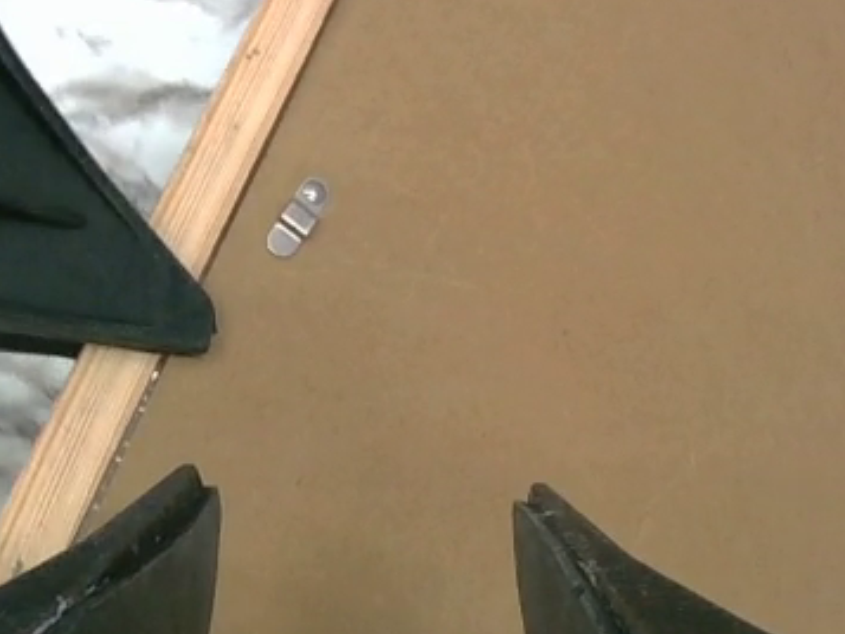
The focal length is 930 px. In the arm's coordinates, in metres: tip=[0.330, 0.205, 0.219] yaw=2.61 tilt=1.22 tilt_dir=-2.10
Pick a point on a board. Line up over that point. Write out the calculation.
Board: pixel (713, 133)
Going straight down, the gripper lands at: (376, 581)
Gap right in the picture: about 0.104 m
Gap up in the picture: about 0.140 m
Picture right, in the arm's axes = (cos(yaw), sin(yaw)) = (cos(2.61), sin(2.61)) = (-0.862, 0.507)
Picture up, in the arm's axes = (-sin(yaw), cos(yaw)) = (-0.507, -0.862)
Move = gap right * picture right + gap up * picture up = 0.104 * (-0.862, 0.507) + 0.140 * (-0.507, -0.862) = (-0.161, -0.068) m
Target = tip + move = (0.330, 0.205) + (-0.161, -0.068) = (0.169, 0.137) m
Length of the move = sqrt((-0.161)^2 + (-0.068)^2) = 0.175 m
Lined up already (within 0.02 m)? 0.175 >= 0.02, so no
